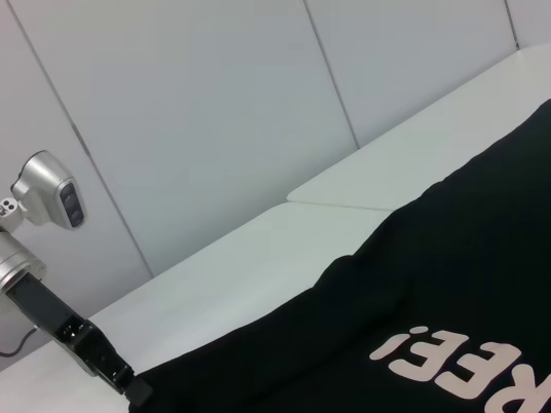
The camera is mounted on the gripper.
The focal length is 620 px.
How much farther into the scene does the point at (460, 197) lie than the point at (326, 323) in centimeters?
About 13.5 cm
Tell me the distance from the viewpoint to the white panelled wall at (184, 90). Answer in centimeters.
About 88.7 cm
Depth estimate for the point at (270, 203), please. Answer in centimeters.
About 96.5 cm
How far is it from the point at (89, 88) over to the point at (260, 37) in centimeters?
About 26.1 cm
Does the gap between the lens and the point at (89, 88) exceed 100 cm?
No
